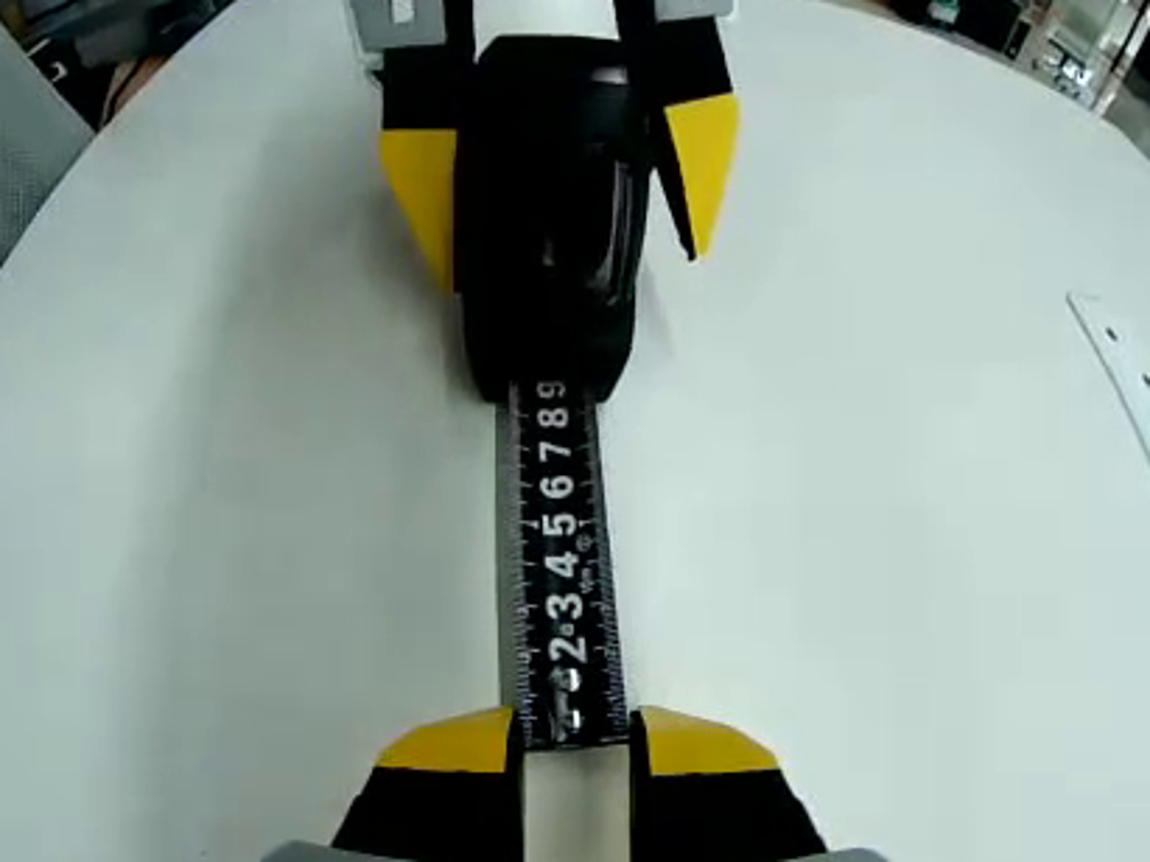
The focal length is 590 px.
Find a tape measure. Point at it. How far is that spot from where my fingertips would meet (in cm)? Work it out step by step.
Where the fingertips would meet: at (601, 704), depth: about 12.5 cm
Tape measure: at (569, 706), depth: about 11.8 cm
Ahead = object depth - fingertip depth = 11.8 - 12.5 = -0.7 cm
Right of the fingertips: about -0.7 cm
Down from the fingertips: about -0.3 cm
Total distance = sqrt(ahead^2 + right^2 + down^2) = sqrt((-0.7)^2 + (-0.7)^2 + (-0.3)^2) = 1.0 cm
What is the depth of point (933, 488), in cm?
16.9
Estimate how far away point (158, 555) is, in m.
0.135
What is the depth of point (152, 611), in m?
0.127
